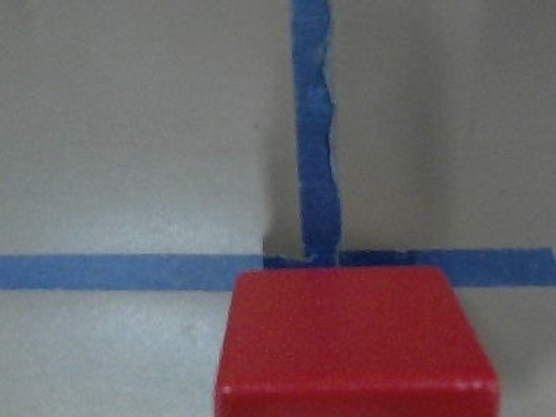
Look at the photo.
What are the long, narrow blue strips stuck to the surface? Strips of blue tape
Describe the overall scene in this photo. A glossy red block sits at the bottom of the view, in front of a plain greyish surface. Blue tape runs across the surface and meets another strip that extends toward the top. The image is slightly blurry, with soft light and shadow on the surface.
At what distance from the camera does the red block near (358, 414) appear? 117 mm
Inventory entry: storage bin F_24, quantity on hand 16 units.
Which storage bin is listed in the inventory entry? The storage bin listed is F_24.
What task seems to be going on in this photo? A gripper or robot seems to be handling or positioning a red block near a taped mark.
